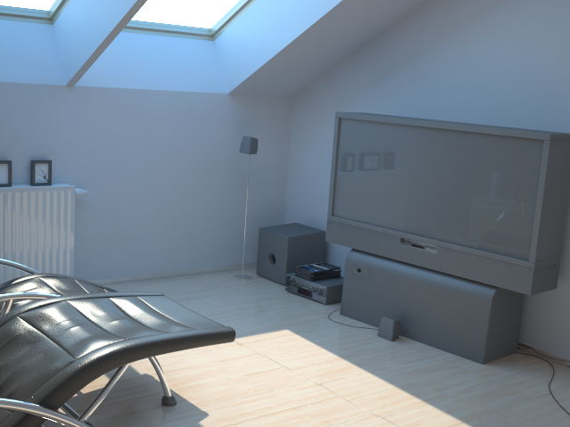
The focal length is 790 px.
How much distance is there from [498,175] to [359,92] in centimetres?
181

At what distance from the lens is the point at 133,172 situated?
610 centimetres

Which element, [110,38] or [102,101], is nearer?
[110,38]

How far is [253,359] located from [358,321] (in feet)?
3.76

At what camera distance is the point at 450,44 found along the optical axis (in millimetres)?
5534

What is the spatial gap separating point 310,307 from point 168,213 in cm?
142

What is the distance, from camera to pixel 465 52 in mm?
5440

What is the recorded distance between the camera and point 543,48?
16.3ft

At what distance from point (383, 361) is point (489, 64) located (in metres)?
2.10

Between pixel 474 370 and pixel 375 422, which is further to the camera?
pixel 474 370

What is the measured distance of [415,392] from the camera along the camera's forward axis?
434cm

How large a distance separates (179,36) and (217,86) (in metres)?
0.50

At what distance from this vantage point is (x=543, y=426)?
3999 millimetres

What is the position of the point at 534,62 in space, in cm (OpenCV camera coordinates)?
(158, -95, 501)

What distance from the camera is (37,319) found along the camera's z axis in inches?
120

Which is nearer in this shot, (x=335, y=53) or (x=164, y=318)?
(x=164, y=318)

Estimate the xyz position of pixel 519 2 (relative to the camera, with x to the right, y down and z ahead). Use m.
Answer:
(1.50, -1.35, 5.08)

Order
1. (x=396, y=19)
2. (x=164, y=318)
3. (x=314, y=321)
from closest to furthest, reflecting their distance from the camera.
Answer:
1. (x=164, y=318)
2. (x=314, y=321)
3. (x=396, y=19)

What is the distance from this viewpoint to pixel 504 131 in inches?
185

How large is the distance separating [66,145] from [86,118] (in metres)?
0.25

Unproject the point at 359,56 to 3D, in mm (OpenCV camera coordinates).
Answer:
(592, -1238, 6257)

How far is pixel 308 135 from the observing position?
680 centimetres

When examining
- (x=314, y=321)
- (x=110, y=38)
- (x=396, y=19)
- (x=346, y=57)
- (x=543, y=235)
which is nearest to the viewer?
(x=543, y=235)
